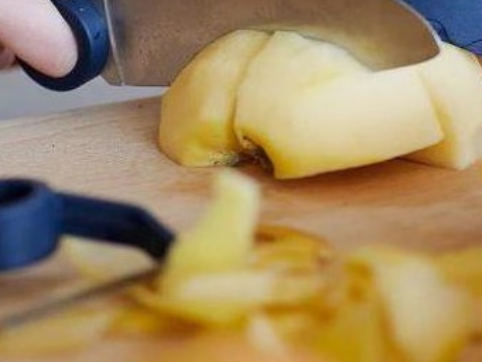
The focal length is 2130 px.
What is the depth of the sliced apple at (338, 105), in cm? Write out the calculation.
Edges: (234, 119), (439, 119)
Actual size ≈ 5.7 cm
Size in the image = 439 − 234 = 205 px
Depth = focal length × actual size / size in the image = 2130 × 5.7 / 205 = 59.2 cm
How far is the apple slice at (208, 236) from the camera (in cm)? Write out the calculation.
Edges: (241, 174), (167, 292)
Actual size ≈ 3.3 cm
Size in the image = √((241 − 167)² + (292 − 174)²) = 139 px
Depth = focal length × actual size / size in the image = 2130 × 3.3 / 139 = 50.6 cm
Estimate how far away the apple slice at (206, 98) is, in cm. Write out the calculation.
Edges: (231, 32), (198, 167)
Actual size ≈ 4.0 cm
Size in the image = √((231 − 198)² + (167 − 32)²) = 139 px
Depth = focal length × actual size / size in the image = 2130 × 4.0 / 139 = 61.3 cm
